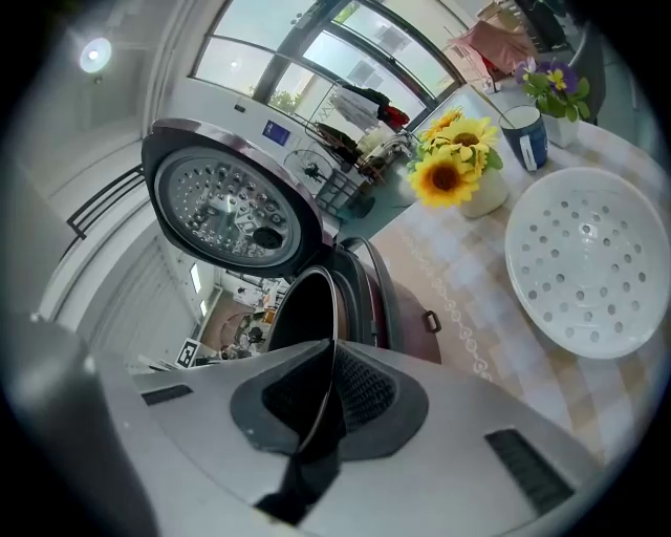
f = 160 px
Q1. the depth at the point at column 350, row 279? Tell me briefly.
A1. The camera is 157 millimeters from the point at column 350, row 279.

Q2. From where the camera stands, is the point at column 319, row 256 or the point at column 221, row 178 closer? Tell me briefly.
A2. Going with the point at column 221, row 178.

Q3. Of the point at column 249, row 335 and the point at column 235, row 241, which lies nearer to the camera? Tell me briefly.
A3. The point at column 235, row 241 is nearer.

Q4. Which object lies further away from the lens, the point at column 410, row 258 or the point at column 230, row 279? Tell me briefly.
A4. Probably the point at column 230, row 279.

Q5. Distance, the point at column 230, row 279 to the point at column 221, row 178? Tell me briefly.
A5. Approximately 6463 millimeters.

